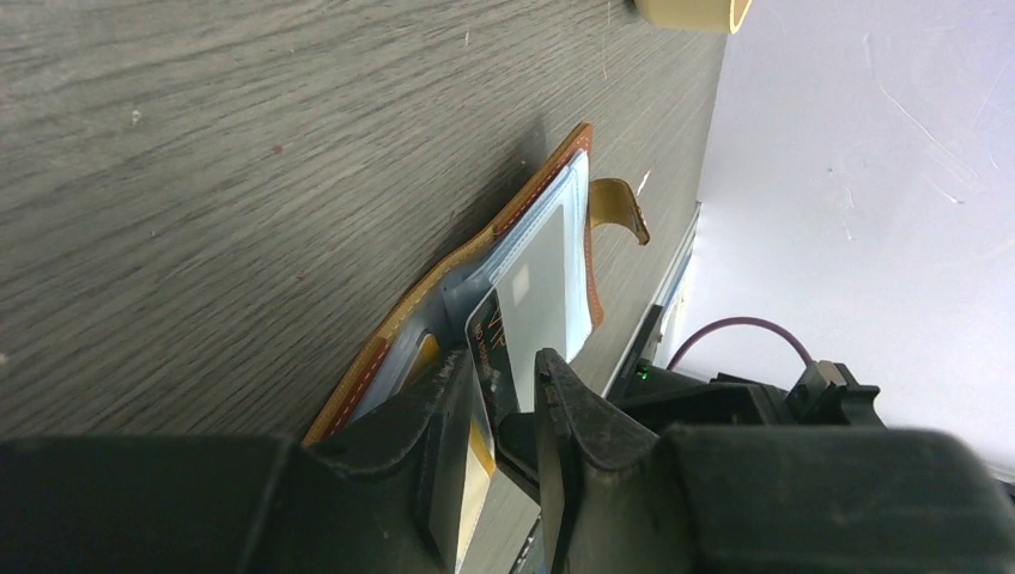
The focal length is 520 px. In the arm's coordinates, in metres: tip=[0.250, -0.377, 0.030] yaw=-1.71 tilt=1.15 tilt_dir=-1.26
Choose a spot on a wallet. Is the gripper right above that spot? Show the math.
Wallet: at (505, 299)
Where the gripper would land: (489, 349)
Error right in the image ≈ 0.010 m
Error up in the image ≈ 0.012 m
Image right, in the arm's axes = (cos(yaw), sin(yaw)) = (cos(-1.71), sin(-1.71)) = (-0.139, -0.990)
Image up, in the arm's axes = (-sin(yaw), cos(yaw)) = (0.990, -0.139)
Move = error right × image right + error up × image up = 0.010 × (-0.139, -0.990) + 0.012 × (0.990, -0.139) = (0.010, -0.012) m
New position = tip + move = (0.250, -0.377) + (0.010, -0.012) = (0.260, -0.389) m
Distance to move = √(0.010² + (-0.012)²) = 0.016 m
Lined up (within 0.02 m)? 0.016 < 0.02, so yes
